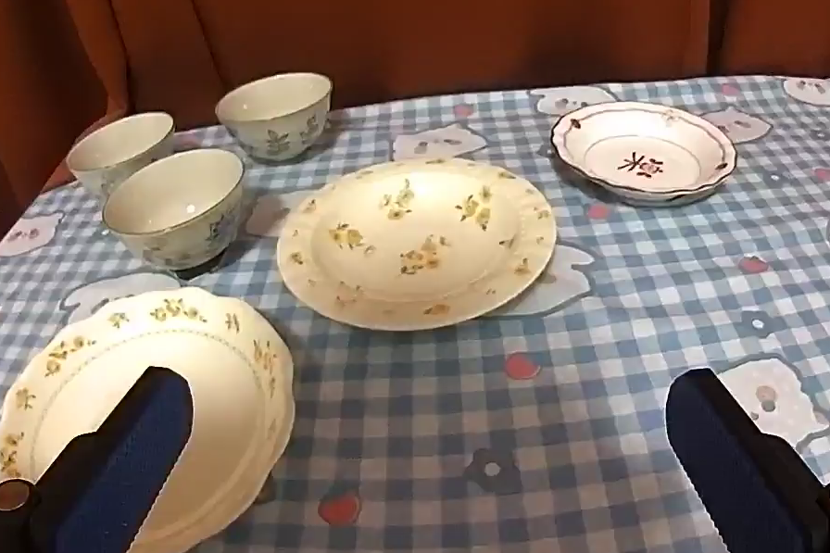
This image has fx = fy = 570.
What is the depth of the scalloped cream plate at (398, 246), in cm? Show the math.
Physical size ≈ 19.7 cm
Edges: (277, 254), (555, 235)
Size in the image = √((555 - 277)² + (254 - 235)²) = 279 px
Distance from the camera = focal length · physical size / size in the image = 570 · 19.7 / 279 = 40.2 cm
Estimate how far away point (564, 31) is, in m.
0.63
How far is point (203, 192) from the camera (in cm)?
46.4
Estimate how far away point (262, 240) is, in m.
0.47
